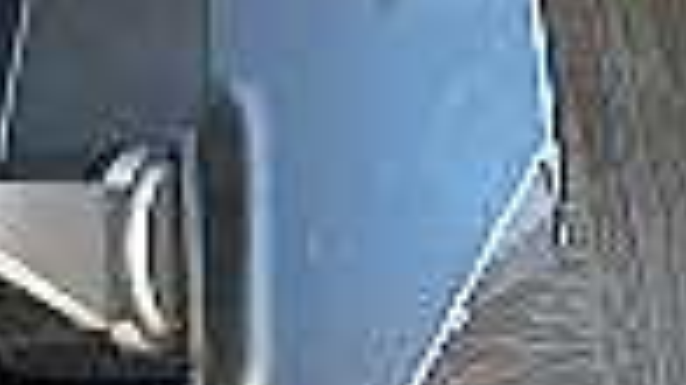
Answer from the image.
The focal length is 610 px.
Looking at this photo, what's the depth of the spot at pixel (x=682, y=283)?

roughly 664 millimetres

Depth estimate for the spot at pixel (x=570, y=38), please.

roughly 691 millimetres

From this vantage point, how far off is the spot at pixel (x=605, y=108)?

roughly 684 millimetres

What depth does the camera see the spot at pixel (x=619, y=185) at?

roughly 679 millimetres

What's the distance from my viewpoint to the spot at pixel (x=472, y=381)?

roughly 682 millimetres

